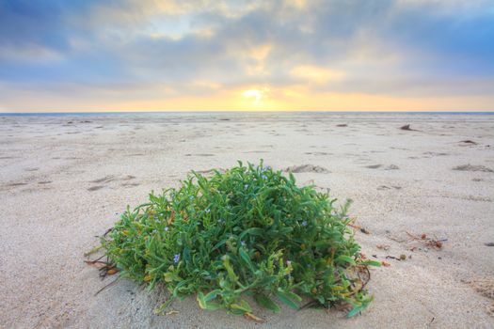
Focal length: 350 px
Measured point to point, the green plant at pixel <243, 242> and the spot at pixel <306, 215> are 15 cm apart.
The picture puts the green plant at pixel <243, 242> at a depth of 67 cm.
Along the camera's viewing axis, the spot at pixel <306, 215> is 72 cm out.
